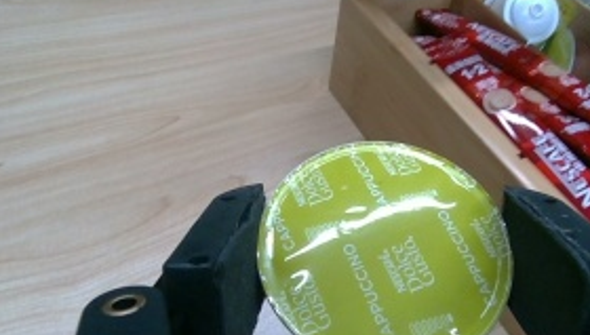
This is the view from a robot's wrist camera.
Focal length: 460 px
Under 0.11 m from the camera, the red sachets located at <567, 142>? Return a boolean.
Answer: False
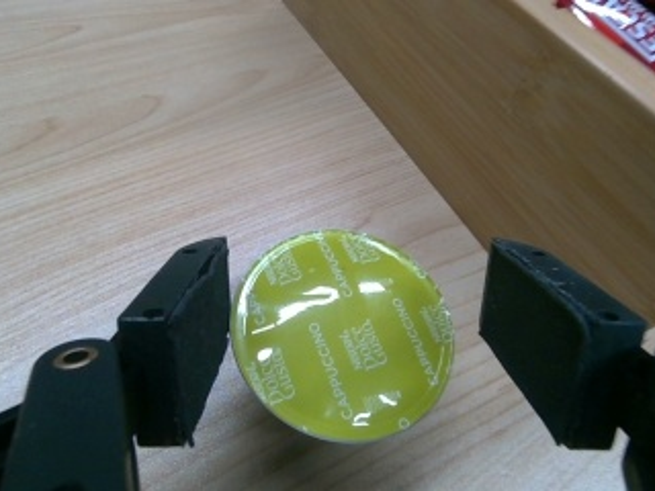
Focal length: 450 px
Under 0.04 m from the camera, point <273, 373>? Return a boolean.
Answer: False
